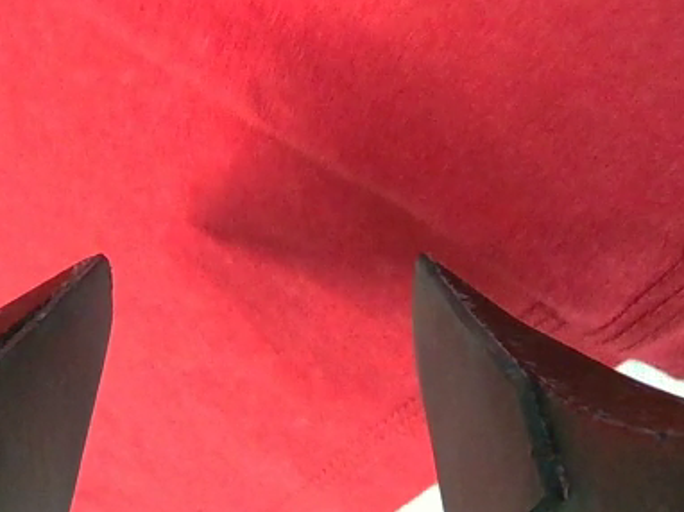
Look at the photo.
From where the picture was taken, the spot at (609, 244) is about 14.0 cm away.
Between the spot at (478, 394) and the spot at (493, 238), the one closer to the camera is the spot at (478, 394).
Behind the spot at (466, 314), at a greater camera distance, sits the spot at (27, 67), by 3.5 cm.
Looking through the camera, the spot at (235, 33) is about 13.0 cm away.
